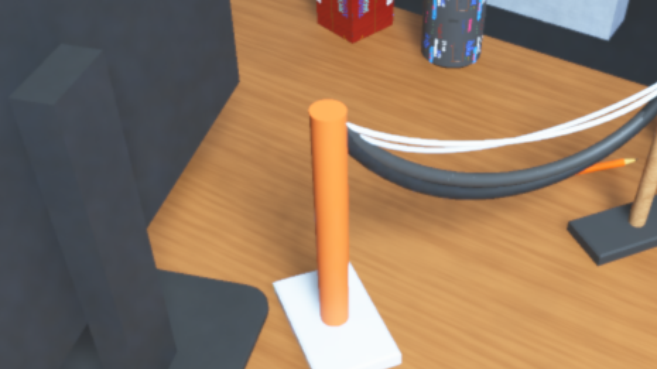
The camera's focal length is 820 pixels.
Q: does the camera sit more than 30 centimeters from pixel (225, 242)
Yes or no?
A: Yes
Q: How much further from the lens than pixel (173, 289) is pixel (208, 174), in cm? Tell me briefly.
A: That's about 13.1 centimeters.
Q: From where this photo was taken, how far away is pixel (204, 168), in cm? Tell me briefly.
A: Somewhere near 84.5 centimeters.
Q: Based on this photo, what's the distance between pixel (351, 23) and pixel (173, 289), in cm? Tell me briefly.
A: ~44.1 centimeters
